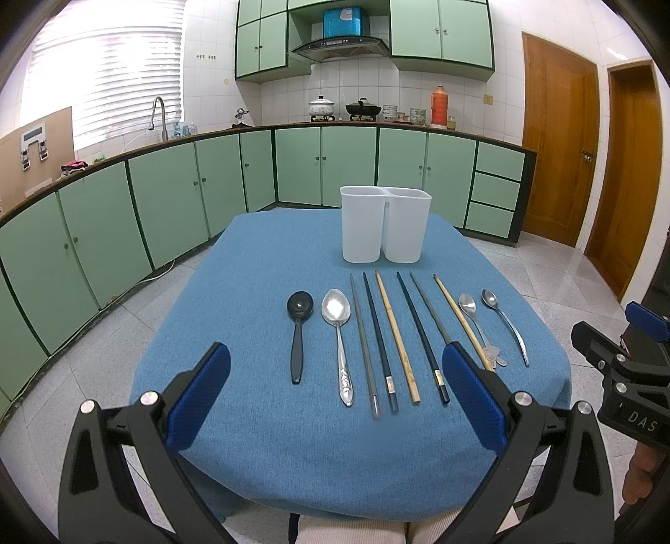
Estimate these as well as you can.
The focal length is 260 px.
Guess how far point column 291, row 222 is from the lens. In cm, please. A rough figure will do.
approximately 59 centimeters

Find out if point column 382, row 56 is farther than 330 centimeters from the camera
no

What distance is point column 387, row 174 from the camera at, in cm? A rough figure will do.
approximately 180 centimeters

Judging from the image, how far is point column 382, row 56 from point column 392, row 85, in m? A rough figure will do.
approximately 0.32 meters

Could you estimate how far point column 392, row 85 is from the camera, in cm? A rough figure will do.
approximately 183 centimeters

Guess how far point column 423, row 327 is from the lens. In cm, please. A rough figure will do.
approximately 30 centimeters

